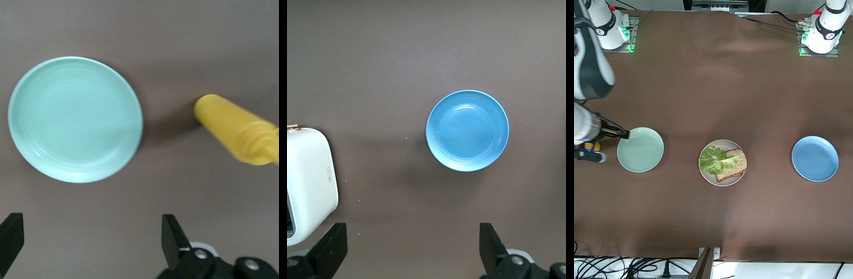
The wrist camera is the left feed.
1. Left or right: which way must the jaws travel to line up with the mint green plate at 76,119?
left
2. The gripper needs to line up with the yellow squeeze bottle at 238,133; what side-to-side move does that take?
right by 14.6 cm
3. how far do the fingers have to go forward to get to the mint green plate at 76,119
21.9 cm
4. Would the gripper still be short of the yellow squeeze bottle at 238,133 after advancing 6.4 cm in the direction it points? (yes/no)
yes
